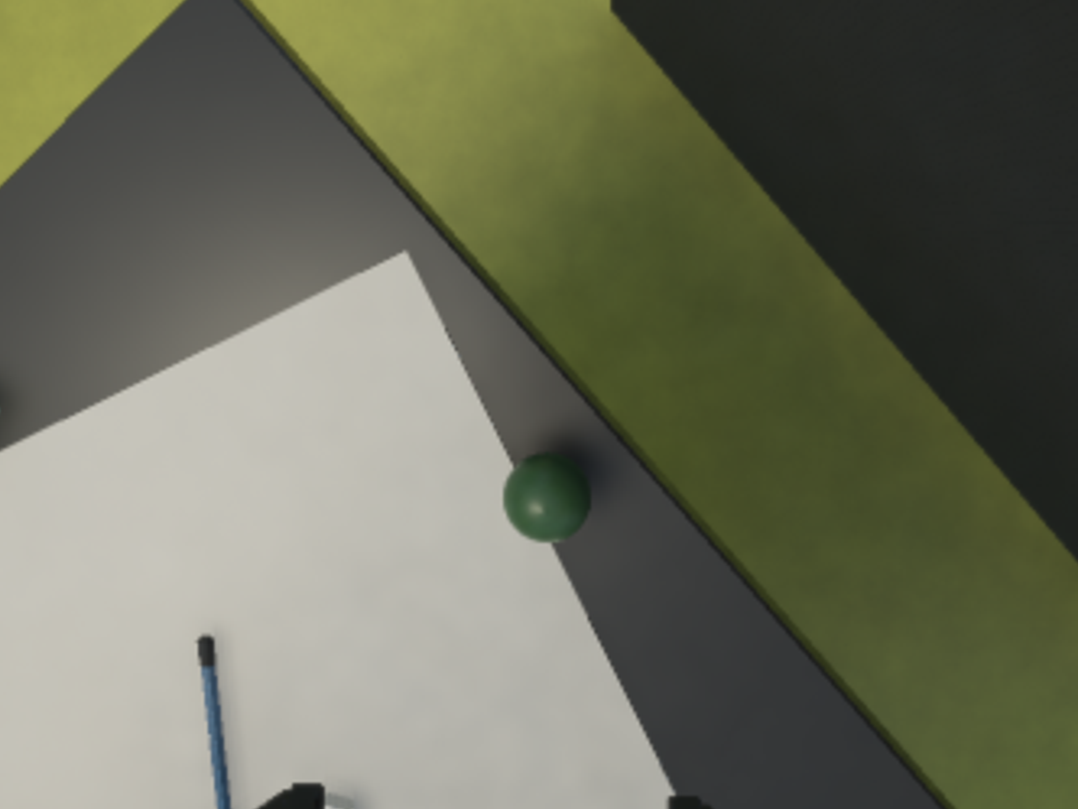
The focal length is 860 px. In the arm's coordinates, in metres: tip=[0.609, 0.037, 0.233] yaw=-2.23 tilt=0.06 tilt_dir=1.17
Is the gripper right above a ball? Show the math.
Ball: at (547, 498)
Going straight down, the gripper lands at: (553, 505)
Error right in the image: about -0.002 m
Error up in the image: about 0.003 m
Image right, in the arm's axes = (cos(yaw), sin(yaw)) = (cos(-2.23), sin(-2.23)) = (-0.612, -0.790)
Image up, in the arm's axes = (-sin(yaw), cos(yaw)) = (0.790, -0.612)
Move = error right * image right + error up * image up = -0.002 * (-0.612, -0.790) + 0.003 * (0.790, -0.612) = (0.004, 0.000) m
Goal = tip + move = (0.609, 0.037) + (0.004, 0.000) = (0.613, 0.037) m
Length of the move = sqrt(0.004^2 + 0.000^2) = 0.004 m
Lined up (within 0.02 m)? 0.004 < 0.02, so yes
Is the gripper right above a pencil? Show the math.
Pencil: at (215, 729)
Going straight down, the gripper lands at: (553, 505)
Error right in the image: about -0.166 m
Error up in the image: about -0.134 m
Image right, in the arm's axes = (cos(yaw), sin(yaw)) = (cos(-2.23), sin(-2.23)) = (-0.612, -0.790)
Image up, in the arm's axes = (-sin(yaw), cos(yaw)) = (0.790, -0.612)
Move = error right * image right + error up * image up = -0.166 * (-0.612, -0.790) + (-0.134) * (0.790, -0.612) = (-0.004, 0.213) m
Goal = tip + move = (0.609, 0.037) + (-0.004, 0.213) = (0.605, 0.250) m
Length of the move = sqrt((-0.004)^2 + 0.213^2) = 0.213 m
Lined up (within 0.02 m)? 0.213 >= 0.02, so no
